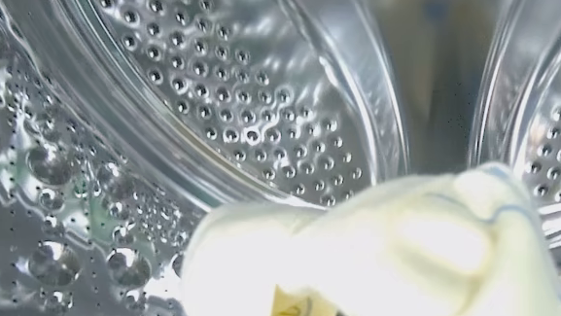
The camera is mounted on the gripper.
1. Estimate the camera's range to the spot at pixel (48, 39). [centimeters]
~32.2 cm
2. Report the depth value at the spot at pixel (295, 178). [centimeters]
~36.5 cm
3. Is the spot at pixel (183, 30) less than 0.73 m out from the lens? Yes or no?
Yes
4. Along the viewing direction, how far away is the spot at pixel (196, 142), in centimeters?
~36.1 cm
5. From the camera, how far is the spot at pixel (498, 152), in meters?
~0.318 m
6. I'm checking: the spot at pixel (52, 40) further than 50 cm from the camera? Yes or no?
No
